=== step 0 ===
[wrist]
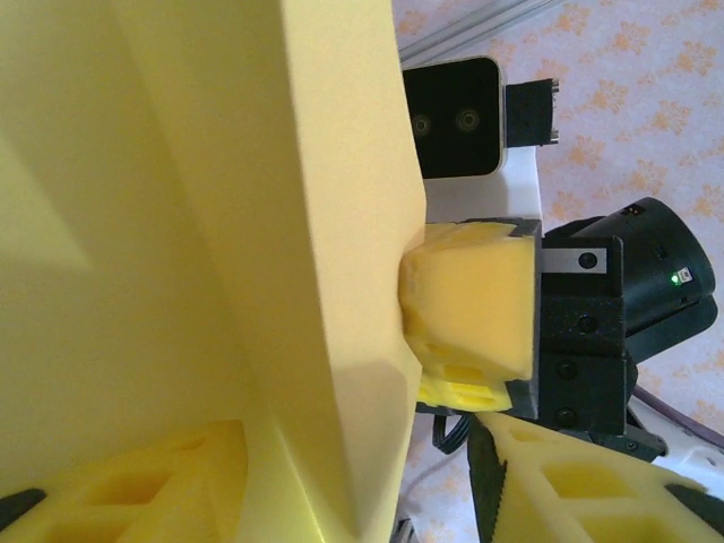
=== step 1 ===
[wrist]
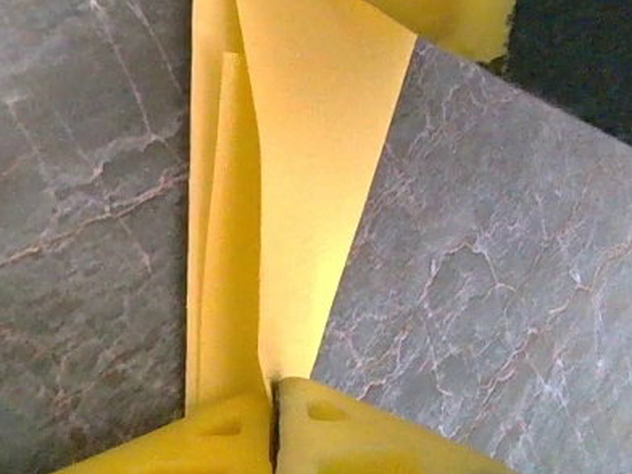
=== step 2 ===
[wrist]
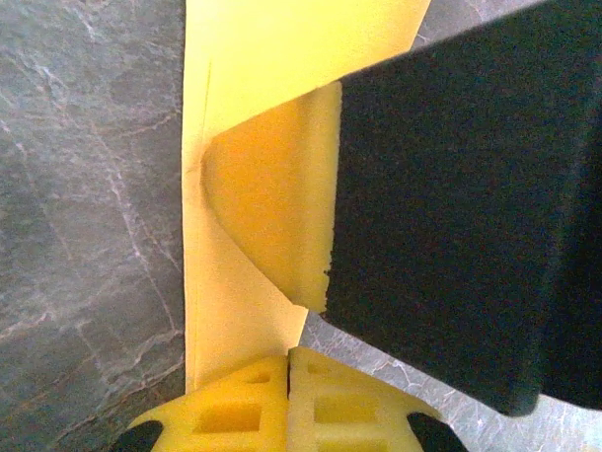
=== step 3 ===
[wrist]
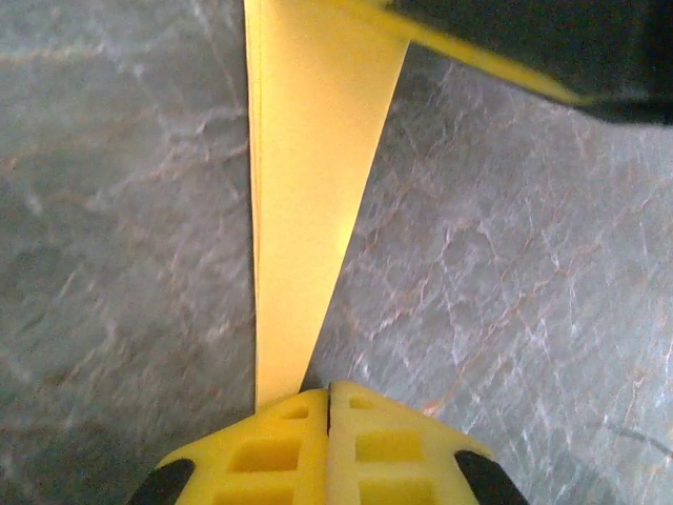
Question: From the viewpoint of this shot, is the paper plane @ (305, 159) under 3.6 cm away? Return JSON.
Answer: {"value": false}

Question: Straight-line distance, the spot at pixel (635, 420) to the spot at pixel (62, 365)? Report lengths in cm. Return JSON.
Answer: {"value_cm": 25.7}

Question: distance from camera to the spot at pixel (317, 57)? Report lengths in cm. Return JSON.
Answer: {"value_cm": 8.8}

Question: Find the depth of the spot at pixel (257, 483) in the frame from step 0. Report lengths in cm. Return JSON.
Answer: {"value_cm": 9.2}

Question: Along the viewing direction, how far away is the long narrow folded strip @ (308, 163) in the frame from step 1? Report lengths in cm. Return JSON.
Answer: {"value_cm": 10.2}

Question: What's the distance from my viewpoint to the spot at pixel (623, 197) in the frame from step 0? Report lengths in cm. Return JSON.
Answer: {"value_cm": 63.1}

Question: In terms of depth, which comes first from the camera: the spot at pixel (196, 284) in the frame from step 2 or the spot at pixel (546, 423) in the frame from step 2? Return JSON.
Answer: {"value": "spot at pixel (196, 284) in the frame from step 2"}

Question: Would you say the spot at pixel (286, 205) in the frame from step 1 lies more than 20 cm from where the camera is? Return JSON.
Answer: {"value": false}

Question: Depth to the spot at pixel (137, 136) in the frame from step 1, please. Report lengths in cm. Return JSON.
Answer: {"value_cm": 8.0}

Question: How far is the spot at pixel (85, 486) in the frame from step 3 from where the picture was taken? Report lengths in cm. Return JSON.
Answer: {"value_cm": 6.7}

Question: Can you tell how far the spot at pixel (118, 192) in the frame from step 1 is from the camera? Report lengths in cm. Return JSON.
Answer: {"value_cm": 7.9}

